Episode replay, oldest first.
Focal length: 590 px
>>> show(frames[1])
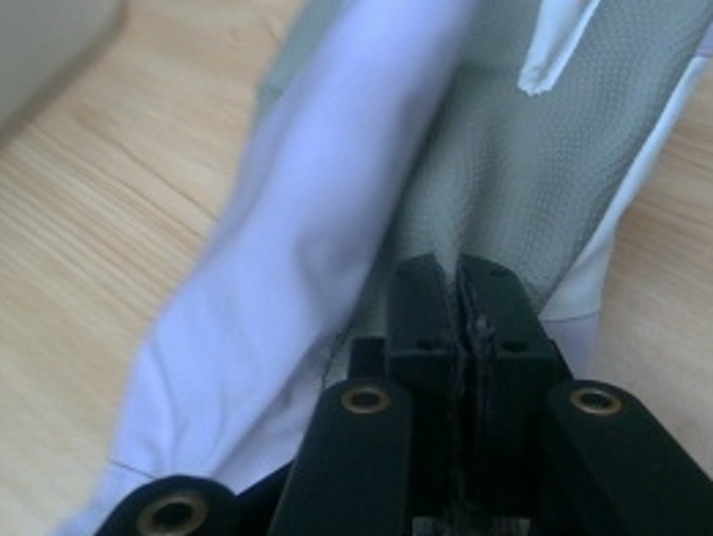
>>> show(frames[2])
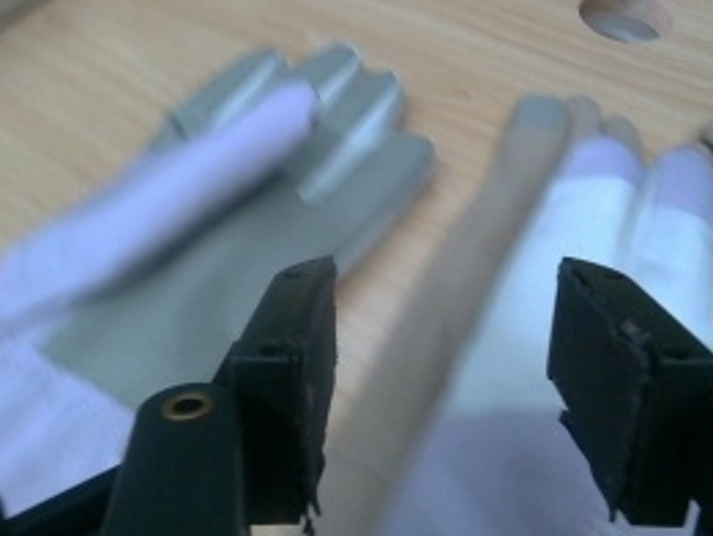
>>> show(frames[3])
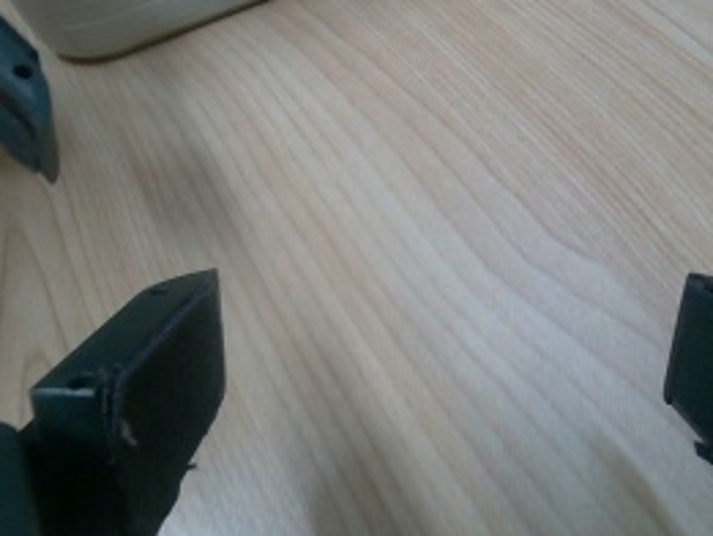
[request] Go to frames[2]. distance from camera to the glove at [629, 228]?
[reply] 17.8 centimetres
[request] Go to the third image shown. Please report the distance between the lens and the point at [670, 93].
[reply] 16.9 centimetres
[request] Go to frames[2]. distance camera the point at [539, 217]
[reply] 18.8 centimetres
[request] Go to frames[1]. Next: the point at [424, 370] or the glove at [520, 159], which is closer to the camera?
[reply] the point at [424, 370]
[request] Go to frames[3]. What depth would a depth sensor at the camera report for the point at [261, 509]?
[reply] 11.7 centimetres
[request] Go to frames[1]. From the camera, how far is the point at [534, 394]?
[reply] 7.6 centimetres
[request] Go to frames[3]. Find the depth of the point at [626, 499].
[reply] 10.7 centimetres
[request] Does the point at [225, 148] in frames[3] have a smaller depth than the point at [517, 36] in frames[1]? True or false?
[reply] false
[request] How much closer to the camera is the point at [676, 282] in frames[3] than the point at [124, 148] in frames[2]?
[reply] 15.0 centimetres
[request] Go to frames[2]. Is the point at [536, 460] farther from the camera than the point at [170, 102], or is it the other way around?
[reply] the point at [170, 102]
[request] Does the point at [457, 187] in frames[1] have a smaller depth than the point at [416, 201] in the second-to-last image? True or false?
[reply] true
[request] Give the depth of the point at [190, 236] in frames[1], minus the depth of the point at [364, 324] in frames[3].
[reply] 3.6 centimetres
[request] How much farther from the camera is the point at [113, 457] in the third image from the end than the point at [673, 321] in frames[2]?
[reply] 6.0 centimetres
